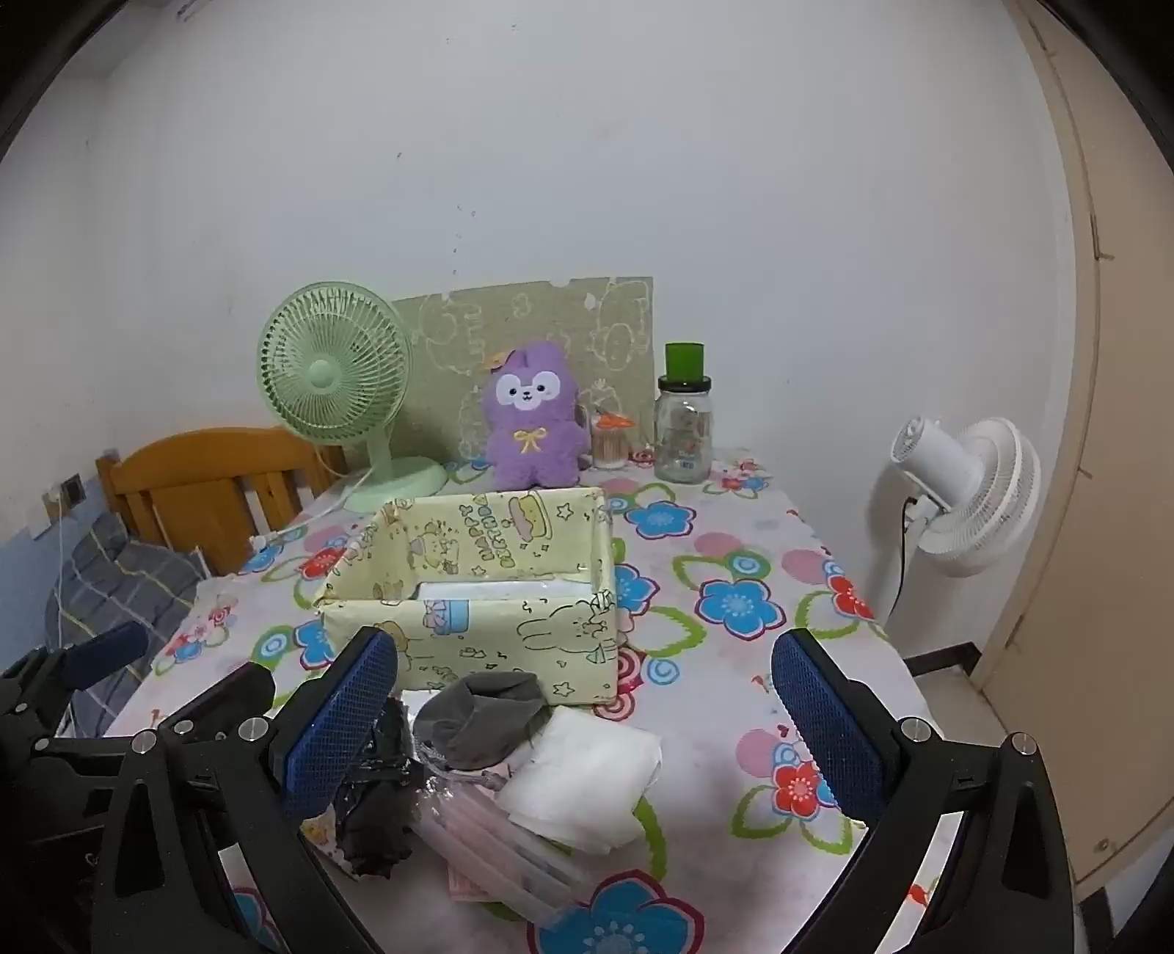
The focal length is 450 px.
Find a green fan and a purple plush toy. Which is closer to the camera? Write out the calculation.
Green fan: at (332, 349), depth ≈ 45.4 cm
Purple plush toy: at (536, 439), depth ≈ 59.7 cm
Comparison: 45.4 < 59.7
Closer: green fan
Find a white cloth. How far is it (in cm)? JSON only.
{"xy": [585, 780], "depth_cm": 21.1}
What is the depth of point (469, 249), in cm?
60.3
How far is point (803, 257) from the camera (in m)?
0.586
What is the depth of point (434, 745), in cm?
21.0
